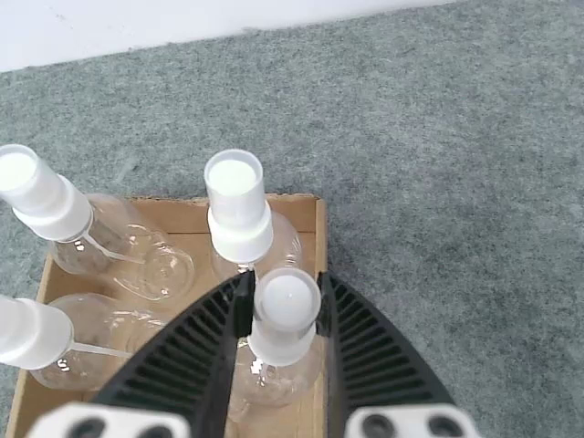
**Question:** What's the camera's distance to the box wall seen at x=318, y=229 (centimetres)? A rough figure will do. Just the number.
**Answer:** 23

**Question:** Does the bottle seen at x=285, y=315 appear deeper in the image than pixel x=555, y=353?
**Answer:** no

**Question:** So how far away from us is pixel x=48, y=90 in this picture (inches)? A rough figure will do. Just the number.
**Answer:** 14

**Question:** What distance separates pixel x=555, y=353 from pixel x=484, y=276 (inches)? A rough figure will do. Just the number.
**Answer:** 2

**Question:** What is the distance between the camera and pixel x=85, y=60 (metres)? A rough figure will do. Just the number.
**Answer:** 0.36

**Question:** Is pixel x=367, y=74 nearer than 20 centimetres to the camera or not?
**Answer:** no

